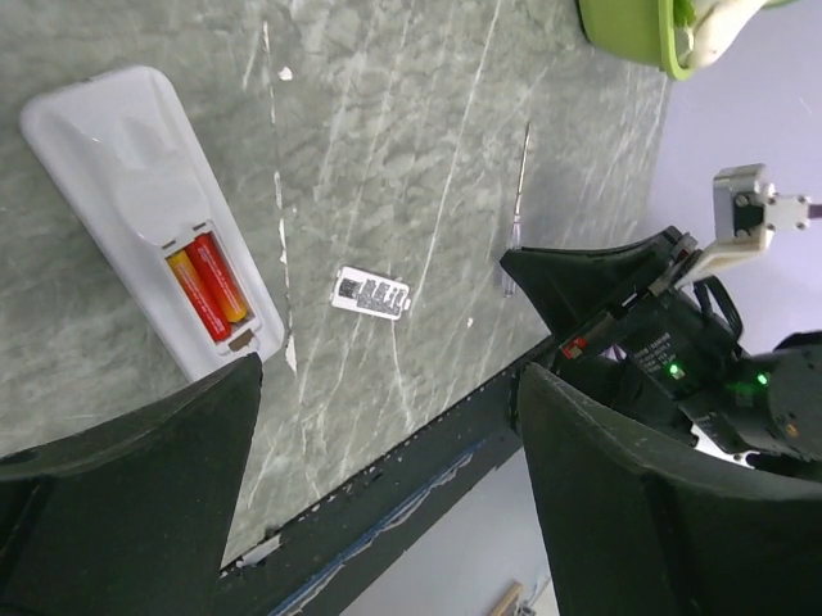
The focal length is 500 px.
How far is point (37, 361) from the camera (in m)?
0.182
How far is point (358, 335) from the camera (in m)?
0.314
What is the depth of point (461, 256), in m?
0.375
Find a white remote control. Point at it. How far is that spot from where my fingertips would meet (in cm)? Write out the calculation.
Where the fingertips would meet: at (389, 371), depth: about 14.9 cm
White remote control: at (143, 212), depth: about 17.5 cm
Forward = object depth - fingertip depth = 17.5 - 14.9 = 2.6 cm
Right of the fingertips: about -8.7 cm
Down from the fingertips: about -5.2 cm
Total distance = sqrt(forward^2 + right^2 + down^2) = sqrt(2.6^2 + (-8.7)^2 + (-5.2)^2) = 10.5 cm
